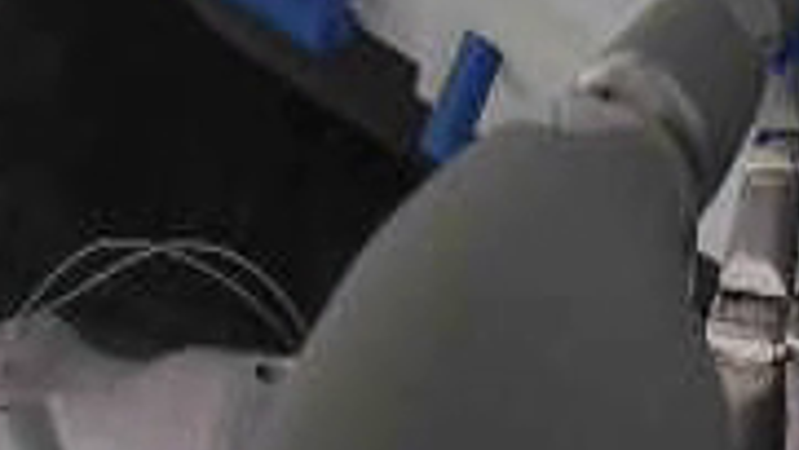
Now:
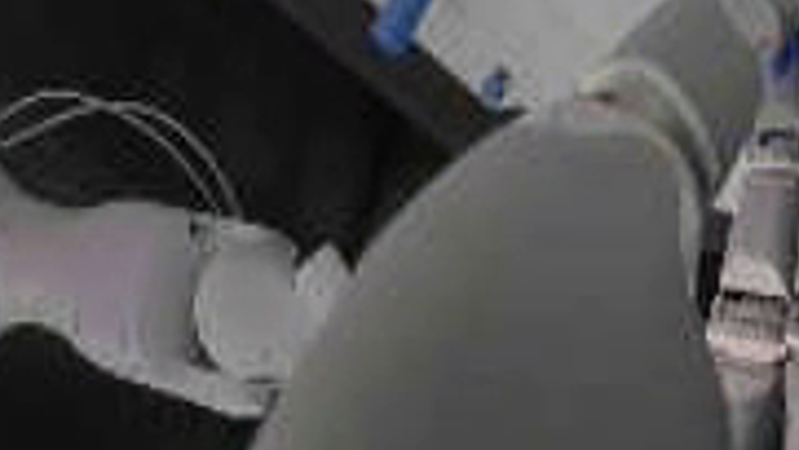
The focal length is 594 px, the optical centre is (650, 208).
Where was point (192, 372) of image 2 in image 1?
out of view
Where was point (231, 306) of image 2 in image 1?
out of view
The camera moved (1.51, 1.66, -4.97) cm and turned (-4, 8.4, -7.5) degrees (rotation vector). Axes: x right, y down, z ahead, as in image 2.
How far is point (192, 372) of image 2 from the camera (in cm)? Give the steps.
Match in image 1: out of view, so can't triangulate
Estimated depth ≈ 37.9 cm
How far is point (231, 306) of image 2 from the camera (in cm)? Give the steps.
Match in image 1: out of view, so can't triangulate
Estimated depth ≈ 36.3 cm
